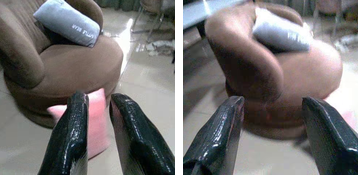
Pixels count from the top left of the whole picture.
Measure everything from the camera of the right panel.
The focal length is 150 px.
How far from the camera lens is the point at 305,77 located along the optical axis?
2.513ft

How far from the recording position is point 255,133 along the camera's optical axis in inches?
36.67

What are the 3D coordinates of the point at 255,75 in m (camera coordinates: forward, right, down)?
(0.615, -0.063, -0.052)

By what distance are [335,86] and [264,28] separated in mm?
500

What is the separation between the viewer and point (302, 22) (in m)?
1.130

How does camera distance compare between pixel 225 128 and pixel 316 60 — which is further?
pixel 316 60

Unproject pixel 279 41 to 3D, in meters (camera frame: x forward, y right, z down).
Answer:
(0.905, 0.051, -0.277)

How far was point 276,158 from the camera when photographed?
2.693 feet

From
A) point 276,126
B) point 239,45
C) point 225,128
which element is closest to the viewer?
point 225,128

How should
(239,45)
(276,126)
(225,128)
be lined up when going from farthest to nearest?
(276,126) → (239,45) → (225,128)

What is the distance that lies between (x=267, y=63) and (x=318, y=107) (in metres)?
0.531

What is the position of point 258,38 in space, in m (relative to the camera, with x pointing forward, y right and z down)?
(0.869, -0.070, -0.285)

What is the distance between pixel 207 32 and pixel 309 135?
695 millimetres

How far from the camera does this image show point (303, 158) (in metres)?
0.811

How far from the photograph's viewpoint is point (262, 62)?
1.927 feet

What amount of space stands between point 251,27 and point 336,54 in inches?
21.65

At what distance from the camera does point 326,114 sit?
7.4 centimetres

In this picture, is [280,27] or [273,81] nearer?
[273,81]

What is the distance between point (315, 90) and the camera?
721 millimetres

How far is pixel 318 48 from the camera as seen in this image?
3.245 ft

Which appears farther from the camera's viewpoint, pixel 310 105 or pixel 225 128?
pixel 310 105

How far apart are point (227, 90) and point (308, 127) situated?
81.2cm

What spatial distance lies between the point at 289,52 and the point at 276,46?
0.097 metres
